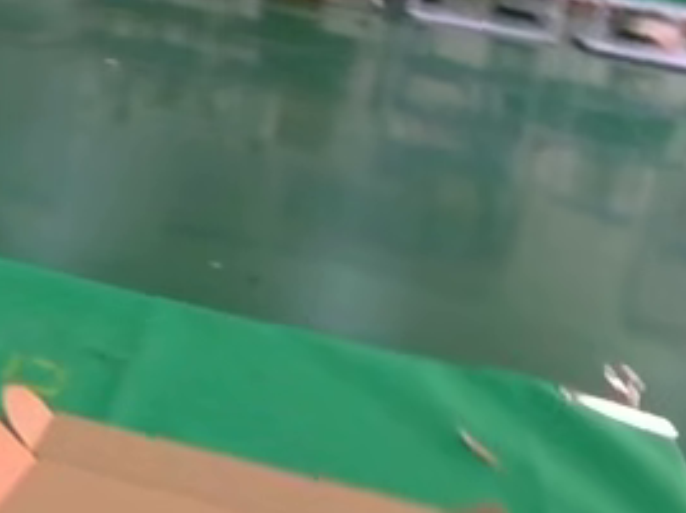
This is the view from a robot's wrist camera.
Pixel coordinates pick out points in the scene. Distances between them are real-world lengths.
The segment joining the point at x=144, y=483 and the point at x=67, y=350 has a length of 0.150 m.
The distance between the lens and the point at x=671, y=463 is 0.757 m.
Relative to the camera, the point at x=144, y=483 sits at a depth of 0.581 m.
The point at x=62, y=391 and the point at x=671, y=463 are 0.420 m apart.
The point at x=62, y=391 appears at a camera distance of 0.646 m.
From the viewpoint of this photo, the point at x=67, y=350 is 0.694 m away.
